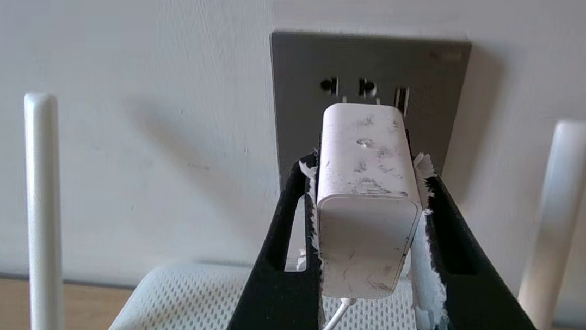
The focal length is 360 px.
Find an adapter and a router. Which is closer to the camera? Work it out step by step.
Adapter: pixel (365, 198), depth ≈ 9.6 cm
Router: pixel (199, 318), depth ≈ 22.2 cm
Comparison: 9.6 < 22.2
Answer: adapter
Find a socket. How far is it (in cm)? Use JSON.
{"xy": [370, 73], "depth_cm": 17.2}
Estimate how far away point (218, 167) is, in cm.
21.6
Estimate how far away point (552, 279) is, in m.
0.24
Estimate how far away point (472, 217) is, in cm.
22.0
